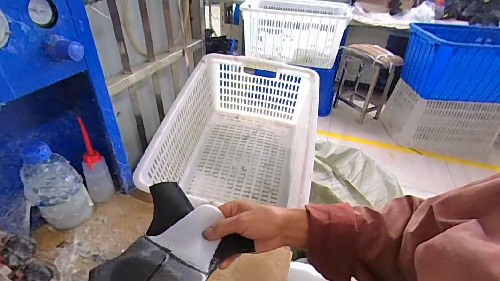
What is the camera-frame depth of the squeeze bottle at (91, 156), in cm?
57.6
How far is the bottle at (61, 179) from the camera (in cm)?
53.0
